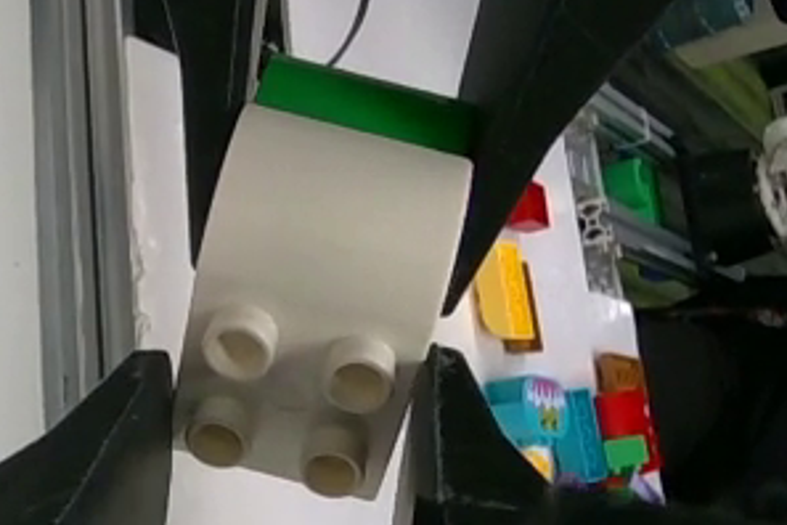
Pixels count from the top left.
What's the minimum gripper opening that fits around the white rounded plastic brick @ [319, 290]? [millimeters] approx. 32 millimeters
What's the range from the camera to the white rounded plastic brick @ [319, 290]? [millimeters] approx. 135 millimeters
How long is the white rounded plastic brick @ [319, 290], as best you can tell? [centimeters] approx. 4.8 centimeters
